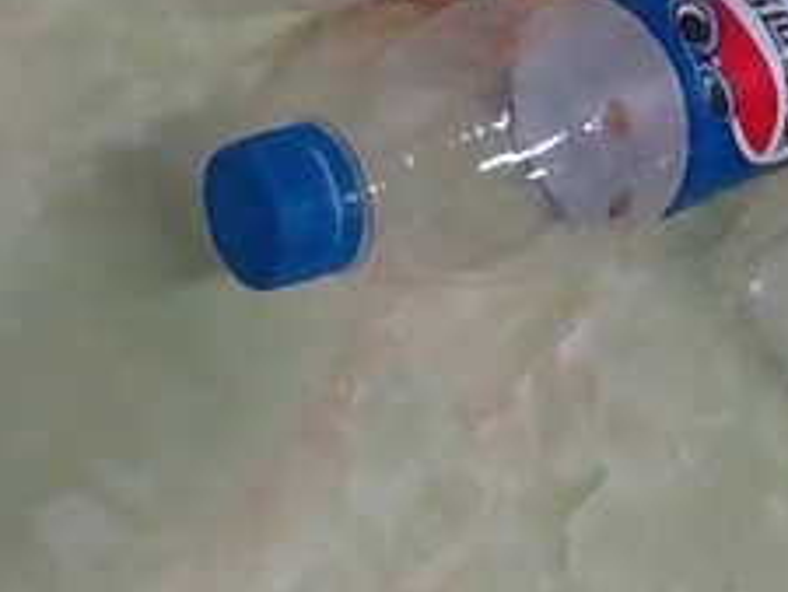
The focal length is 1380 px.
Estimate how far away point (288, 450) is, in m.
0.28
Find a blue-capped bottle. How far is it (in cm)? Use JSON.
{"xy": [530, 113], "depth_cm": 27.6}
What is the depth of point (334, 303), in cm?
30.0
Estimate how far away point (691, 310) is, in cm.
34.3
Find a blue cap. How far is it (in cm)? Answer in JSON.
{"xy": [288, 218], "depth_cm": 25.2}
